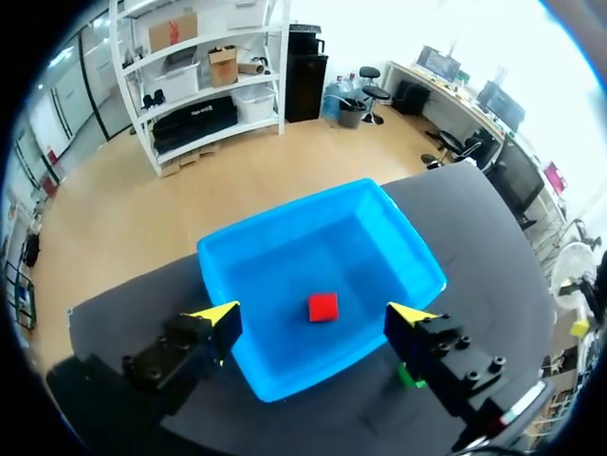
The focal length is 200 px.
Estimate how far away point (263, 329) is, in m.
0.21
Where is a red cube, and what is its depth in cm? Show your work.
Pixel: (323, 308)
Edge pixels: (307, 307), (338, 307)
Span in the image = 338 - 307 = 31 px
Physical span ≈ 3.2 cm
Depth = focal length × physical span / span in the image = 200 × 3.2 / 31 = 20.6 cm
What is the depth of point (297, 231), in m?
0.25
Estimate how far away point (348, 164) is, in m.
1.43
